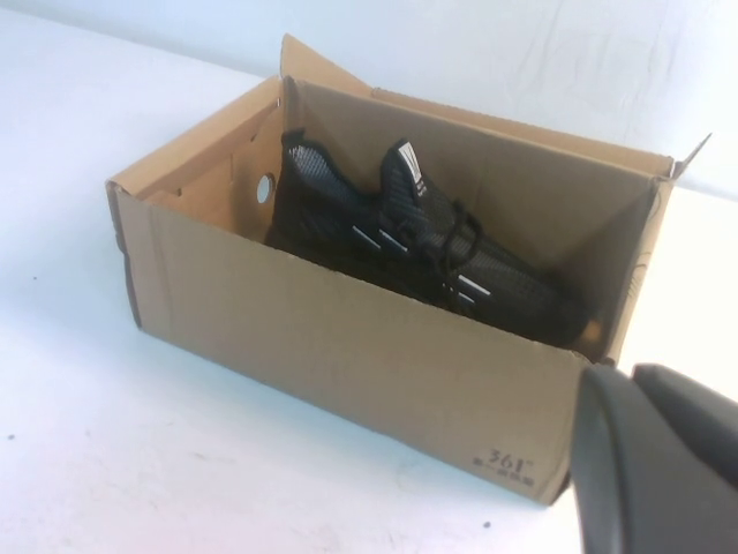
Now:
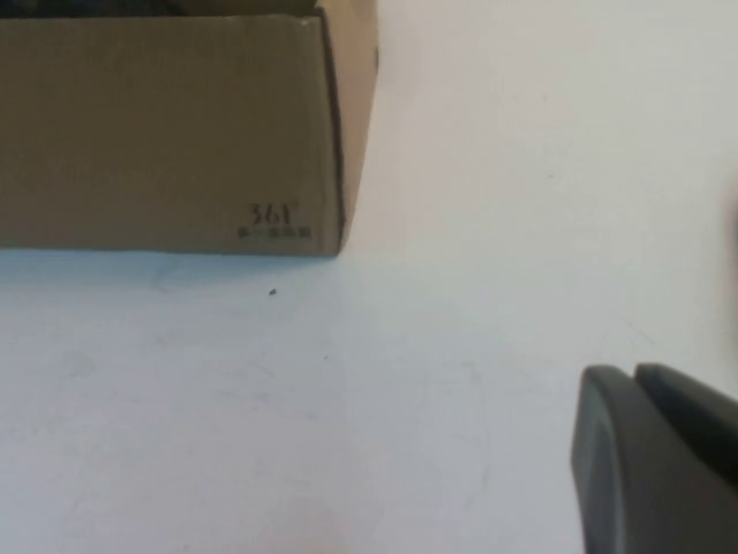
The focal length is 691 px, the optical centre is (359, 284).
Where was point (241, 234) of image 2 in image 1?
[475, 462]
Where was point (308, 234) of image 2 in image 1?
[530, 484]
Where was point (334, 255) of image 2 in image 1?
[547, 504]
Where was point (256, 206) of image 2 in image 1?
[497, 451]
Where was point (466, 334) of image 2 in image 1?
out of view
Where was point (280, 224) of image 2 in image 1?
[511, 469]
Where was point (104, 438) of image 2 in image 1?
out of view
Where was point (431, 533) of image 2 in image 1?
out of view
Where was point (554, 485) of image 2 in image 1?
out of view
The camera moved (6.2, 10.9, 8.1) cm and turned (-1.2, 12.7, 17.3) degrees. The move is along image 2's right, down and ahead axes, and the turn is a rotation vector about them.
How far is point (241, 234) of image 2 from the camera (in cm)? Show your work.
In image 1: (475, 462)
Lens distortion: small
Without the rotation = (475, 462) rotated by (1.2, -12.7, -17.3) degrees = (367, 425)
Parallax in y = 425 - 234 = 191 px
Pixels from centre = 425 - 284 = 141 px
Depth = (focal length * move down - pixels from centre * move ahead) / parallax = (691 * 10.9 - 141 * 8.1) / 191 = (7531.9 - 1142.1) / 191 = 6389.8 / 191 = 33.5 cm
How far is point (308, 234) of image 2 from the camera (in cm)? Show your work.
In image 1: (530, 484)
Lens distortion: small
Without the rotation = (530, 484) rotated by (1.2, -12.7, -17.3) degrees = (422, 427)
Parallax in y = 427 - 234 = 193 px
Pixels from centre = 427 - 284 = 143 px
Depth = (focal length * move down - pixels from centre * move ahead) / parallax = (691 * 10.9 - 143 * 8.1) / 193 = (7531.9 - 1158.3) / 193 = 6373.6 / 193 = 33.0 cm
